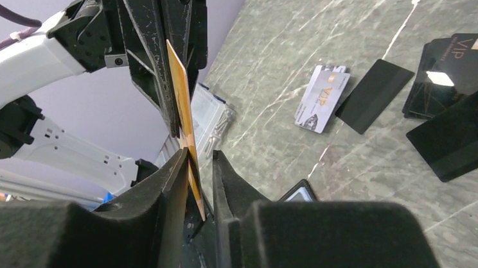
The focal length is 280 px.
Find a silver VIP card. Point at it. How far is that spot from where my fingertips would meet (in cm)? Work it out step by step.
Where the fingertips would meet: pixel (199, 155), depth ≈ 14.9 cm
Silver VIP card: pixel (320, 102), depth ≈ 38.3 cm
Ahead = object depth - fingertip depth = 38.3 - 14.9 = 23.4 cm
Right of the fingertips ≈ 15.6 cm
Down from the fingertips ≈ -4.3 cm
Total distance = √(ahead² + right² + down²) = √(23.4² + 15.6² + (-4.3)²) = 28.5 cm
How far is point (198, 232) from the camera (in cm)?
53.2
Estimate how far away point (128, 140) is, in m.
0.844
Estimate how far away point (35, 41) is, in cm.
28.9
